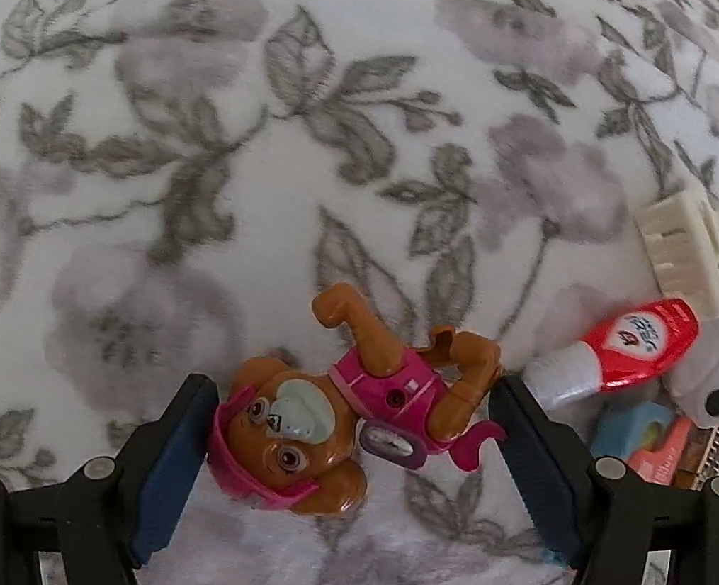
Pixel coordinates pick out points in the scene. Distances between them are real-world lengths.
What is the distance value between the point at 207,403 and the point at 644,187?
0.187 m

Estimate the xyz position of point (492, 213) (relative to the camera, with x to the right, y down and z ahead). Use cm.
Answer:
(4.8, -2.8, 14.9)

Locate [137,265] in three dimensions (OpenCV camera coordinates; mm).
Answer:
(-74, -8, 132)

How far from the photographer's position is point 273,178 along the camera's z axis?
0.140 metres

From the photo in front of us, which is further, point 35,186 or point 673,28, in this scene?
point 673,28

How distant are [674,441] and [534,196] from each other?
11.0 centimetres

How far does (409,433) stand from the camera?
0.097 metres

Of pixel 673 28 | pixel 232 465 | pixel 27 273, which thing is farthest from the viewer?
pixel 673 28

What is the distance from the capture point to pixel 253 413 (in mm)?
100

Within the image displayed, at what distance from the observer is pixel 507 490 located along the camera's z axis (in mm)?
138

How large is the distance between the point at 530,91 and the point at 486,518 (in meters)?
0.167

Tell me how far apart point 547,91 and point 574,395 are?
0.123m

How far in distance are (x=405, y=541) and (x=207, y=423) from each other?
0.270 ft

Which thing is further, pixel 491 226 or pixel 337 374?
pixel 491 226

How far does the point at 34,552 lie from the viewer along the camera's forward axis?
0.182 ft

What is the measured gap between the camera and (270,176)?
14.0cm

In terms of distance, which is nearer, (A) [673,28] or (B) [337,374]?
(B) [337,374]

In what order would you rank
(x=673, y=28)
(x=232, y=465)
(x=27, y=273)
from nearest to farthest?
(x=232, y=465) < (x=27, y=273) < (x=673, y=28)

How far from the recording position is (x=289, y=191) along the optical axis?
0.141 m

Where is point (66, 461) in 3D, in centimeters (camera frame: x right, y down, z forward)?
(-10.3, 6.2, 12.0)

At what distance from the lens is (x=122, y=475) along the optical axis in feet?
0.223

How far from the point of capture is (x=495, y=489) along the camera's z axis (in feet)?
0.453

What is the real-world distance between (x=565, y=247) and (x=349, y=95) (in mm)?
98
